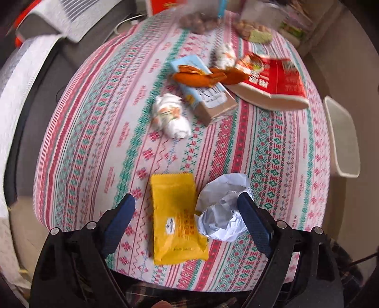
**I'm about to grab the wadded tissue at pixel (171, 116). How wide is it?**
4.1 centimeters.

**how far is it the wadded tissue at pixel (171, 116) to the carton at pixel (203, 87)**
6.3 centimeters.

